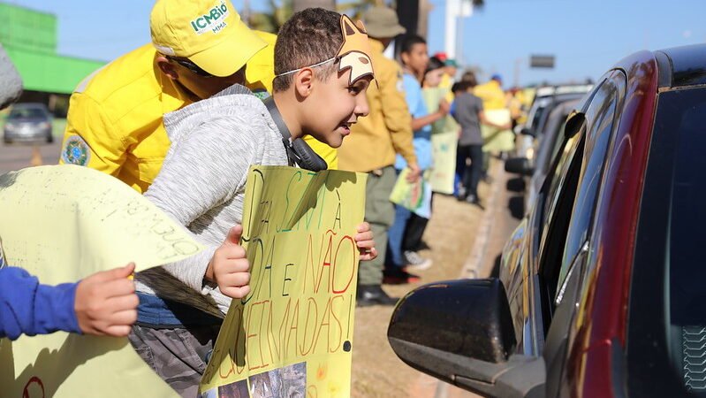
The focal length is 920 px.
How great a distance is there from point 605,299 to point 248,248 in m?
0.79

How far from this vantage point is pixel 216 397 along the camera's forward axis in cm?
221

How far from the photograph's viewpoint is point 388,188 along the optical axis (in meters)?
6.93

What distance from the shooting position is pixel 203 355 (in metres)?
2.54

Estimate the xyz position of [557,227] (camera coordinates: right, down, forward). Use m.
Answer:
(0.62, 0.09, 2.75)

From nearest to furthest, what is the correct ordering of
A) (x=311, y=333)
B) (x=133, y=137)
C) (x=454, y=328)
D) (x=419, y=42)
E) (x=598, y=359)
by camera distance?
(x=598, y=359) < (x=454, y=328) < (x=311, y=333) < (x=133, y=137) < (x=419, y=42)

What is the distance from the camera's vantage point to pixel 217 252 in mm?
2020

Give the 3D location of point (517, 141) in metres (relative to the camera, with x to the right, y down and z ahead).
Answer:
(4.10, -1.44, 22.86)

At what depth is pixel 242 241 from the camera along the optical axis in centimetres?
204

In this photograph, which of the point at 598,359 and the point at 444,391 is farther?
the point at 444,391

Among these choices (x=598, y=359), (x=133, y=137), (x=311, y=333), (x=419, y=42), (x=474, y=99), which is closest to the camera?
(x=598, y=359)

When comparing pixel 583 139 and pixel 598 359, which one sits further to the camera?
pixel 583 139

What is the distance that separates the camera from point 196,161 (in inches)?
86.4

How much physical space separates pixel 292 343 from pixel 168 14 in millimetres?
1129

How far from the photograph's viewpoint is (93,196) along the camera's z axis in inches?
73.1

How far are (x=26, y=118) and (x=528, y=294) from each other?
36.0m

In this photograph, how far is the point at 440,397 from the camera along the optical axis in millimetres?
4938

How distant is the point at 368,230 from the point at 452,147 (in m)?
6.73

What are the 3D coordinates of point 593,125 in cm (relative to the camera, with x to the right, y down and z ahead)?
(71, -22, 270)

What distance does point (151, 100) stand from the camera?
3010mm

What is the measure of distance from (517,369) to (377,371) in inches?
133

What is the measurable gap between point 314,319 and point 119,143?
3.13 ft

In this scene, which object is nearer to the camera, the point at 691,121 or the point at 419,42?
the point at 691,121
